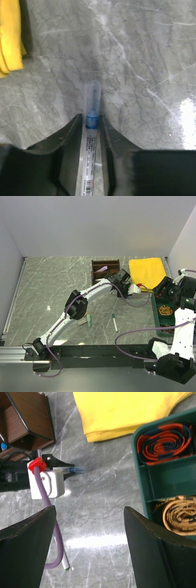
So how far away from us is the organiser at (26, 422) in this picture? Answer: 34.4 cm.
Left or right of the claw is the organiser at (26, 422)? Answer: Left.
